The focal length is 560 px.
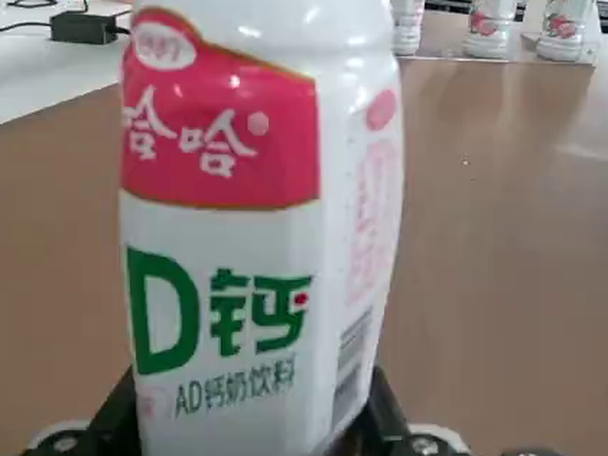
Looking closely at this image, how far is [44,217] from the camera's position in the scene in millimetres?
343

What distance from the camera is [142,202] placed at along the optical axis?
0.083 meters

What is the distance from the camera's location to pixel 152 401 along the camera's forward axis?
103mm

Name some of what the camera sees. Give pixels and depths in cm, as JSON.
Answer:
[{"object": "drink bottle", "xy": [259, 215], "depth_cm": 8.1}]

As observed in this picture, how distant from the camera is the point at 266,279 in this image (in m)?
0.086

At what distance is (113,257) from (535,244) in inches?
10.08

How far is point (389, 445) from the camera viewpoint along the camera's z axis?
0.373ft

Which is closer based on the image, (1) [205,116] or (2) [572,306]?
(1) [205,116]

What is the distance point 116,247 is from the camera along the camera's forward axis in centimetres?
31.8

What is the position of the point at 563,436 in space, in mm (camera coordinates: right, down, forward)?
(102, 82, 225)

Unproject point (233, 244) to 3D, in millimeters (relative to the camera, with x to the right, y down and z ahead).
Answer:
(-10, 2, 83)

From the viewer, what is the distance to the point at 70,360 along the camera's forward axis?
0.240 meters

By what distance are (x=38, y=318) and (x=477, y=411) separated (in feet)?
0.658

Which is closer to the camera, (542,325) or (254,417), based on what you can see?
(254,417)

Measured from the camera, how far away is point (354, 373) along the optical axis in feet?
0.365

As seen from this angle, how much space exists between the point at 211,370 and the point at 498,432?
0.169m

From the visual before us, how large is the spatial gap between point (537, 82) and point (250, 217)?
0.737 metres

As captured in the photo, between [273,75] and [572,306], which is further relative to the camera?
[572,306]
